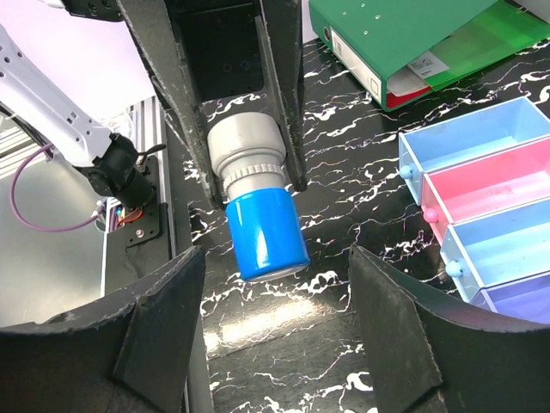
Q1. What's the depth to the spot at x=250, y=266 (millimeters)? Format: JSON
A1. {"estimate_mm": 123}

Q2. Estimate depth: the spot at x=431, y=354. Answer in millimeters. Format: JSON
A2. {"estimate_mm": 67}

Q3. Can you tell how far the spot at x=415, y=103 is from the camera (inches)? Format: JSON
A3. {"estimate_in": 23}

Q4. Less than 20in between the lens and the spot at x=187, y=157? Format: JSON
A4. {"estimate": false}

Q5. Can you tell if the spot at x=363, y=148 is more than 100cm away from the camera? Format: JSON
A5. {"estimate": false}

